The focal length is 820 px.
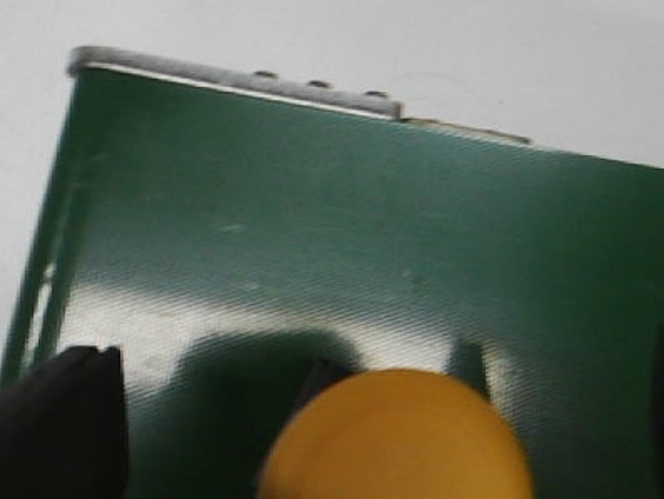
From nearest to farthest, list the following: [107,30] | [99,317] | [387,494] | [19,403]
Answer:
[19,403] < [387,494] < [99,317] < [107,30]

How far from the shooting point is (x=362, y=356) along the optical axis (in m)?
0.188

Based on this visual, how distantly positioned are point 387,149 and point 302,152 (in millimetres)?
20

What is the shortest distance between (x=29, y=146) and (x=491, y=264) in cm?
15.3

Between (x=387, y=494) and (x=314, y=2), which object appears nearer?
(x=387, y=494)

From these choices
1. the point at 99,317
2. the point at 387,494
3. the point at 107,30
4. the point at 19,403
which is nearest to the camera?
the point at 19,403

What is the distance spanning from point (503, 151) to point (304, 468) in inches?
4.25

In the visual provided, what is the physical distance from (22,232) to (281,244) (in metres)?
0.106

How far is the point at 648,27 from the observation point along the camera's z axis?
0.274m

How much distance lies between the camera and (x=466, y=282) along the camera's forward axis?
19.0cm

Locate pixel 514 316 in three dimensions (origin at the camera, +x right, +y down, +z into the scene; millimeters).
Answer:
(43, 16, 190)

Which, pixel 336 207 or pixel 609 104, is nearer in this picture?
pixel 336 207

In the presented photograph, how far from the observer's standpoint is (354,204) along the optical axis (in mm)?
192

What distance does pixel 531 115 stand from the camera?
268 millimetres

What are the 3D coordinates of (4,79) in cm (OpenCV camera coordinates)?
(-10.2, -5.4, 26.4)

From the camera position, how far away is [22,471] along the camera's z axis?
0.086m

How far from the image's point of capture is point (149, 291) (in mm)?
188

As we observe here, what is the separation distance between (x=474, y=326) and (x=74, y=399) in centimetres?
11.1

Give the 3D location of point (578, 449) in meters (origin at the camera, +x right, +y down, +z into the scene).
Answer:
(0.056, 0.046, 0.186)

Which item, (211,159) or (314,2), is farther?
(314,2)

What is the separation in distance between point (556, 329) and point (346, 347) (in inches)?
1.94

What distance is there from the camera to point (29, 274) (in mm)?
191

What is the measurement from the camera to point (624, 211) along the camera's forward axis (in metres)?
0.193
